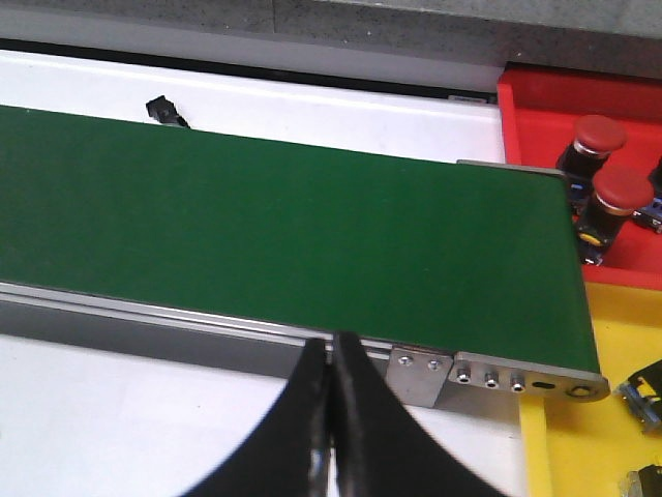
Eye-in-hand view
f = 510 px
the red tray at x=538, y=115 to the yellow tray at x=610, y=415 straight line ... 29.9 cm
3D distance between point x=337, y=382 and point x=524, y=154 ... 43.1 cm
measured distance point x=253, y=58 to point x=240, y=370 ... 33.7 cm
